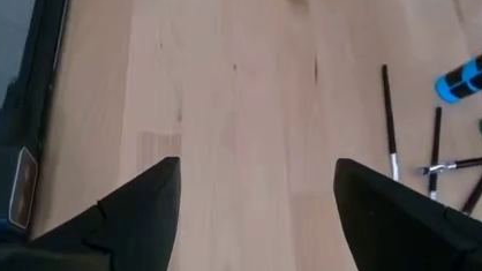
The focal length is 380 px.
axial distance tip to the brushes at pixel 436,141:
265 mm
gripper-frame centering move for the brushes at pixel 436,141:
212 mm to the right, then 114 mm down
